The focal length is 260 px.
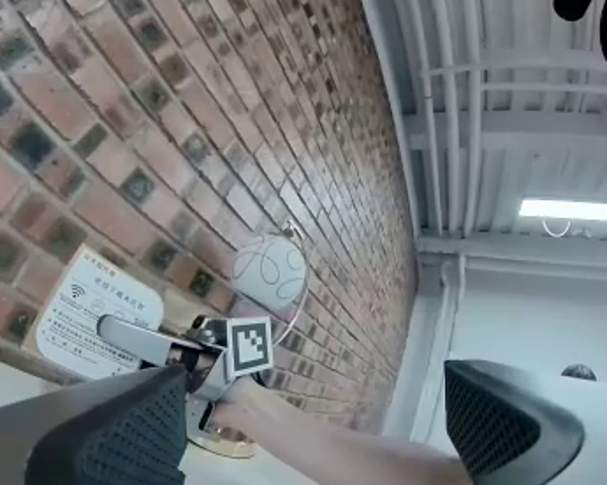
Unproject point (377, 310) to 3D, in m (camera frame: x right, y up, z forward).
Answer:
(0.437, -0.407, 1.526)

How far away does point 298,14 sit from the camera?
606 millimetres

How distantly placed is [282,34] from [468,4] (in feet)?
3.626

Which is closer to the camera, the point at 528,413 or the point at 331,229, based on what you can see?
the point at 528,413

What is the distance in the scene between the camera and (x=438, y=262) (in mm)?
2681

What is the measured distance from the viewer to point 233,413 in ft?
0.918

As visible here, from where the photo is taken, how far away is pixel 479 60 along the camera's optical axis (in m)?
1.089

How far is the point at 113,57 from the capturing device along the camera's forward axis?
0.285m

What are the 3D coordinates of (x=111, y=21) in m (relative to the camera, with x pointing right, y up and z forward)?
(-0.279, 0.312, 0.264)

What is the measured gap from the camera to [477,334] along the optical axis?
241.0 centimetres

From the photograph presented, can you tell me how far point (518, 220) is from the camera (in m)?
2.382

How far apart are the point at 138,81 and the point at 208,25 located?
193 millimetres

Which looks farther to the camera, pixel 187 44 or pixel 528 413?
pixel 187 44

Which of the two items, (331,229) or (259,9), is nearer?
(259,9)

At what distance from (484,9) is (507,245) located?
2157 millimetres

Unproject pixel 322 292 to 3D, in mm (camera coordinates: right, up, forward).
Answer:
(64, -170, 889)

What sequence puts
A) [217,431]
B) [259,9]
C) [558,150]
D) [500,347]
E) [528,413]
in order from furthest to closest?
[500,347]
[558,150]
[259,9]
[217,431]
[528,413]

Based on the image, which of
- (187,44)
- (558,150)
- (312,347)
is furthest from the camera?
(558,150)

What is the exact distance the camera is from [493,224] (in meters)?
2.601

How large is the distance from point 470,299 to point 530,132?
1.884 m

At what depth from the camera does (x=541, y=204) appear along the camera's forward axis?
1.505 metres

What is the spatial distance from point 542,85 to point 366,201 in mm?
1327

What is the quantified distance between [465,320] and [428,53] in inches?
100.82
